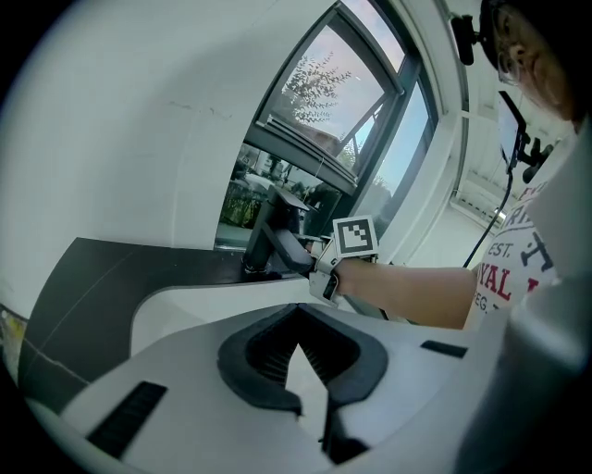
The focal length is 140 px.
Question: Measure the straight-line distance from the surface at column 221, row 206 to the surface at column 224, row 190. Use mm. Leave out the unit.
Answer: 38

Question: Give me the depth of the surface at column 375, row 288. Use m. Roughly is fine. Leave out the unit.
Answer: 0.20

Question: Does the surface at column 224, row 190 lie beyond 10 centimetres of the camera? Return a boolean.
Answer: true

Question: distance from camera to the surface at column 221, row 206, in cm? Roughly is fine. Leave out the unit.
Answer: 28

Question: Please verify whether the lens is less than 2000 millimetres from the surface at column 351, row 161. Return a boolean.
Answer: true

